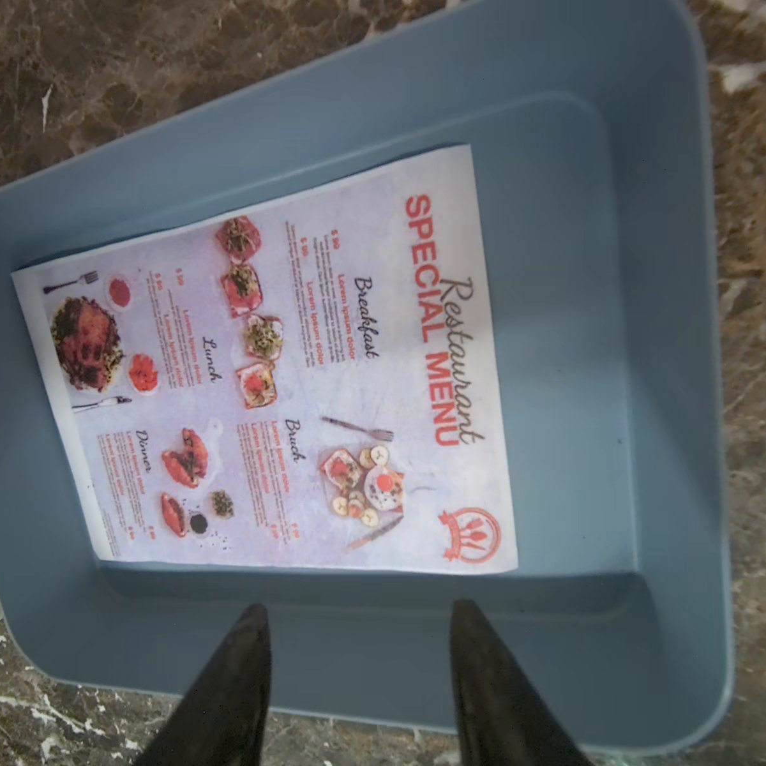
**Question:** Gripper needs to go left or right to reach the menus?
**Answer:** To reach the menus, the hand has to go left.

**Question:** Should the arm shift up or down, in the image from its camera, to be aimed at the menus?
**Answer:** For the jaws to point directly at the menus, the camera frame direction is up.

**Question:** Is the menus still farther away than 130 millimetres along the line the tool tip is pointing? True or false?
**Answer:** false

